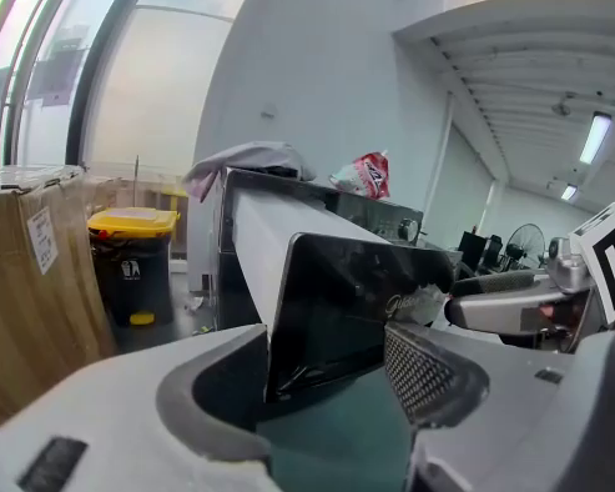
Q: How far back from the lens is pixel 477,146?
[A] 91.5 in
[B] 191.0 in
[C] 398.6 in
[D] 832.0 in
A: A
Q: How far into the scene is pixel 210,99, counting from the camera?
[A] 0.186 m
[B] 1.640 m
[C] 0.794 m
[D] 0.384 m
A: C
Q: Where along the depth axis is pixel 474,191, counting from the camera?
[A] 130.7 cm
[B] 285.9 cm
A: B
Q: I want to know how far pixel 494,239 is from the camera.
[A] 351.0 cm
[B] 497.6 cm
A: A
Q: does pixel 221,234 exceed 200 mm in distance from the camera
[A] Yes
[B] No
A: A
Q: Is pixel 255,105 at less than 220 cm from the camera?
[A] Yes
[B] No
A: A
